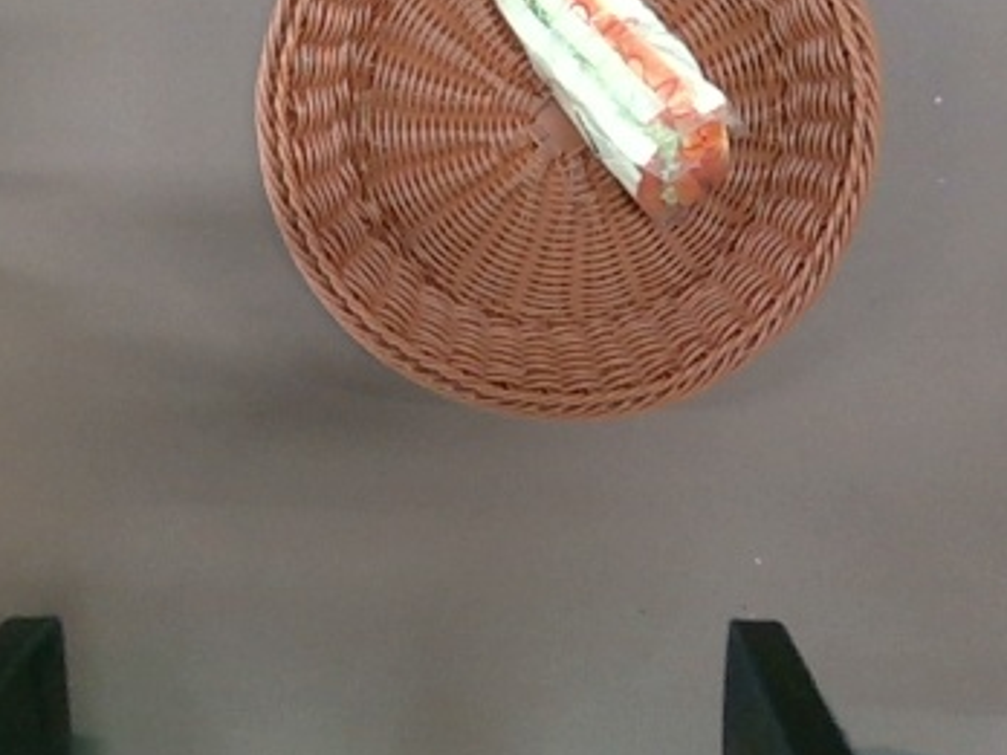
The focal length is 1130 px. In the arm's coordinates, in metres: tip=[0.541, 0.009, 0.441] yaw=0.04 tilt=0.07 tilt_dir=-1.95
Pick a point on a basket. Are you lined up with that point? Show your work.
Basket: at (452, 218)
Where the gripper would land: (484, 188)
Error right in the image ≈ -0.017 m
Error up in the image ≈ -0.015 m
Image right, in the arm's axes = (cos(yaw), sin(yaw)) = (cos(0.04), sin(0.04)) = (0.999, 0.040)
Image up, in the arm's axes = (-sin(yaw), cos(yaw)) = (-0.040, 0.999)
Move = error right * image right + error up * image up = -0.017 * (0.999, 0.040) + (-0.015) * (-0.040, 0.999) = (-0.016, -0.016) m
Goal = tip + move = (0.541, 0.009) + (-0.016, -0.016) = (0.525, -0.007) m
Length of the move = sqrt((-0.016)^2 + (-0.016)^2) = 0.023 m
Lined up (within 0.02 m)? 0.023 >= 0.02, so no
